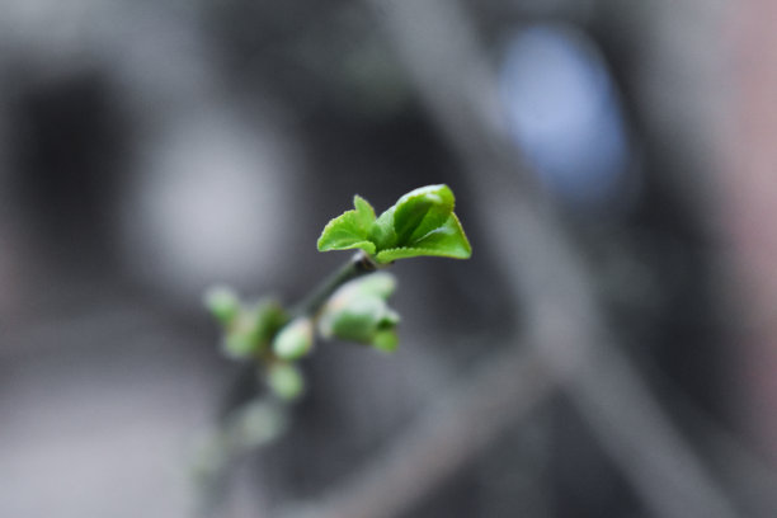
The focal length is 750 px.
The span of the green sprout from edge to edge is 25 mm.
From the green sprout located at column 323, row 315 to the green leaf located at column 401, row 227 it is 29 mm.
